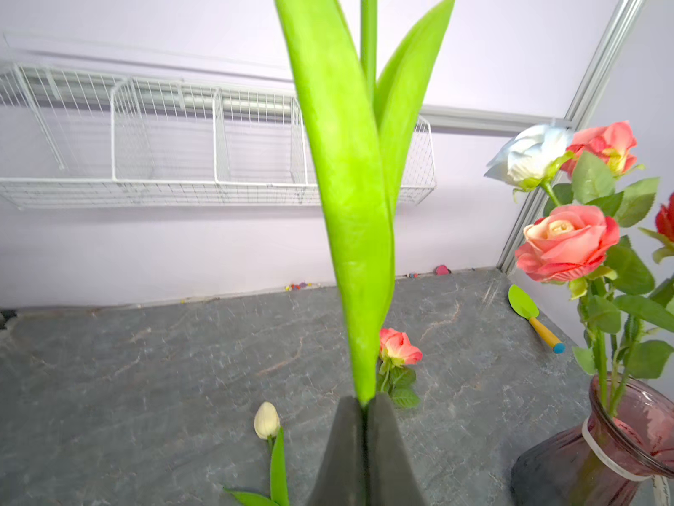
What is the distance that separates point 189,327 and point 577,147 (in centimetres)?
67.4

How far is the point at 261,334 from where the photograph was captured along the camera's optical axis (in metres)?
0.576

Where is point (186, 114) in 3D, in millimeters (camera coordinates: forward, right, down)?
(471, -240, -209)

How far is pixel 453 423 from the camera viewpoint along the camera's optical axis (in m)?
0.460

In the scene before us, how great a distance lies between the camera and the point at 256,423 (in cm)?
42.3

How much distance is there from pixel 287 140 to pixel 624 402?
0.585 meters

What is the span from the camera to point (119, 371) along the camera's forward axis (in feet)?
1.626

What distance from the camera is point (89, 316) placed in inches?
22.80

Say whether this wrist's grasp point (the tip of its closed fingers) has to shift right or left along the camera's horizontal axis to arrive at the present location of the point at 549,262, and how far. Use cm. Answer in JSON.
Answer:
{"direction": "right", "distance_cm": 17.9}

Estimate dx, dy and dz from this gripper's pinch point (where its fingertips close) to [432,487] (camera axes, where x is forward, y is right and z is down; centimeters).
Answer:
(29.6, 12.8, 25.8)

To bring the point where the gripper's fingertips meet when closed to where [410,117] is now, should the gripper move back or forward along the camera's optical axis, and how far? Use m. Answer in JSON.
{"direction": "back", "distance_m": 0.019}

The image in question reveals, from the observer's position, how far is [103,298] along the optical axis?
0.613 m

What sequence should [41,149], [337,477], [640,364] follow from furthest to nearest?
[41,149]
[640,364]
[337,477]

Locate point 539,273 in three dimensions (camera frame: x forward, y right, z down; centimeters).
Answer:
(24.6, 18.5, 1.7)

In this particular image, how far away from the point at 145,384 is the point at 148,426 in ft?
0.231

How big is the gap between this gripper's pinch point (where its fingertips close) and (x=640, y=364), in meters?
0.329

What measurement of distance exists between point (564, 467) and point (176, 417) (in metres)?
0.523

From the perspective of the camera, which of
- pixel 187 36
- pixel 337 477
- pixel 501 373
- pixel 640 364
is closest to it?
pixel 337 477

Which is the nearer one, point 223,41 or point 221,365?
point 223,41

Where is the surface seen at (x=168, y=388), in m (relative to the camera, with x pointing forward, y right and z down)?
(0.479, -0.269, 0.203)

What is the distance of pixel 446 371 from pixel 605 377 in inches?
11.39

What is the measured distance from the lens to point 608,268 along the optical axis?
224mm

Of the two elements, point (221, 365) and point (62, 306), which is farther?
point (62, 306)

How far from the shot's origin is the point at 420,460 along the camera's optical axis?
41.7cm

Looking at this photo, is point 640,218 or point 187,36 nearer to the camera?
point 640,218

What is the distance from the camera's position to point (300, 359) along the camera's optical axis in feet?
1.764

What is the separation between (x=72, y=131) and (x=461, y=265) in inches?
35.02
